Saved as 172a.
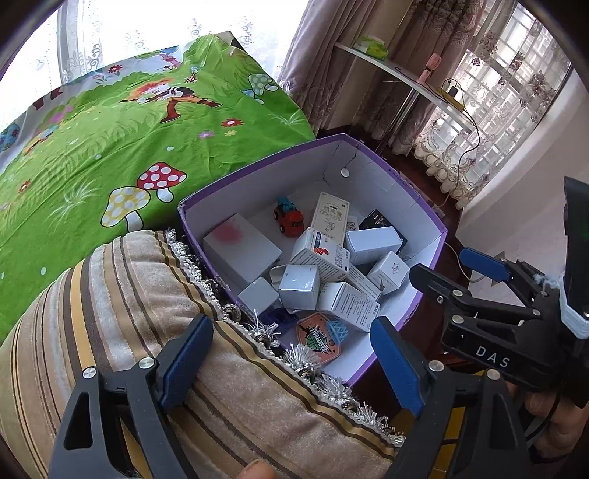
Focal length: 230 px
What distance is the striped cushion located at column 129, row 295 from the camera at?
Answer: Somewhere near 10.7 centimeters.
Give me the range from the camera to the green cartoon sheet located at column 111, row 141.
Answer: About 23.5 centimeters.
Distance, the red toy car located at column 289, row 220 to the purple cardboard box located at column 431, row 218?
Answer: Estimated: 23.1 centimeters.
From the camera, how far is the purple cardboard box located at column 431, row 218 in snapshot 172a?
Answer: Maybe 31.5 centimeters.
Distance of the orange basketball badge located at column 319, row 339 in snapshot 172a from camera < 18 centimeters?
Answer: nope
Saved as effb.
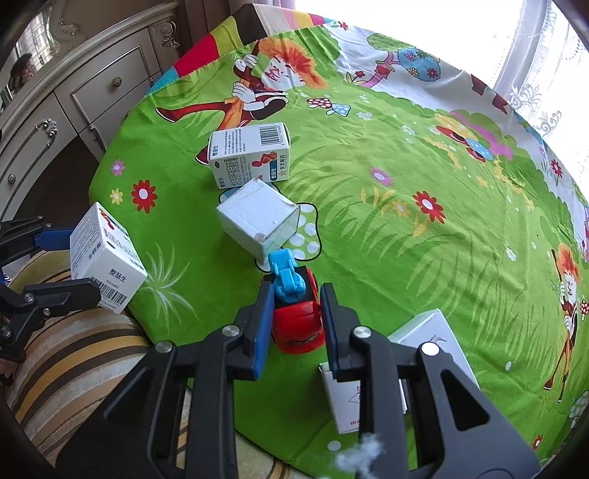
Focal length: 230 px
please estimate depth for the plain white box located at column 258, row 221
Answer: Its depth is about 14.6 centimeters.
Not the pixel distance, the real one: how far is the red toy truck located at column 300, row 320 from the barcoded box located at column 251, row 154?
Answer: Close to 12.9 centimeters.
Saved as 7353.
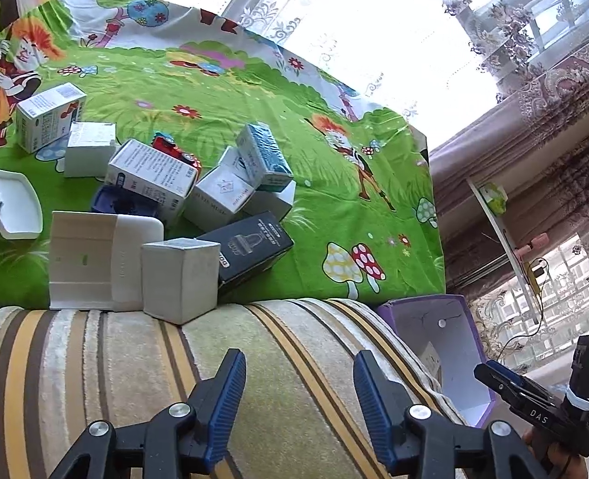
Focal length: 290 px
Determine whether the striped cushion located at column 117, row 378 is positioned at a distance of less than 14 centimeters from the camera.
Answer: yep
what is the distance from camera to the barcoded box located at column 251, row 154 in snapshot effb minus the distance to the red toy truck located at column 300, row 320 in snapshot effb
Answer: The gap is 6.1 centimeters.
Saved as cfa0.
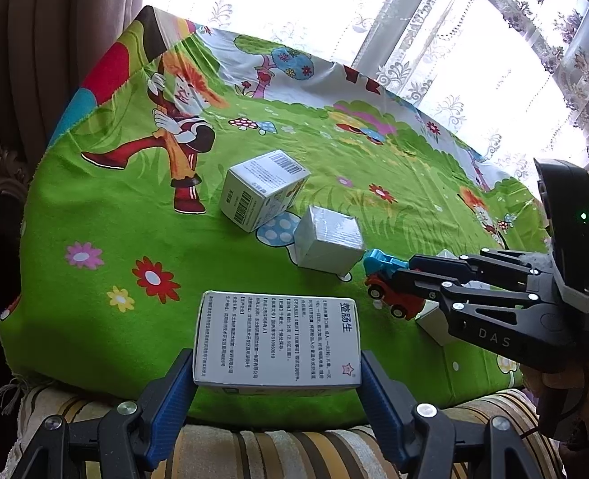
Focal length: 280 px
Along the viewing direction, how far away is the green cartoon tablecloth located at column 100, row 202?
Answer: Roughly 15.3 centimeters.
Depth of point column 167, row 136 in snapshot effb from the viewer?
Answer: The depth is 21.3 centimeters.
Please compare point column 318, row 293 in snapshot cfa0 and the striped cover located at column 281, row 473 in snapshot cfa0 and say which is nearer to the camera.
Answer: The striped cover located at column 281, row 473 in snapshot cfa0 is closer to the camera.
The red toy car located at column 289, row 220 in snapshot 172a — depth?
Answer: It's about 33.4 centimeters away.
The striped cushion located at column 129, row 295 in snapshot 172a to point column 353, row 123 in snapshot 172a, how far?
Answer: It comes to 176.7 centimeters.
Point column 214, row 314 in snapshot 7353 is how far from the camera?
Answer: That's 17.1 centimeters.
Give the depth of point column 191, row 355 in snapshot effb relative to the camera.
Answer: Somewhere near 6.6 centimeters.
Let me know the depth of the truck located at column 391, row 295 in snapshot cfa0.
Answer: The camera is 21.0 centimeters from the truck located at column 391, row 295 in snapshot cfa0.
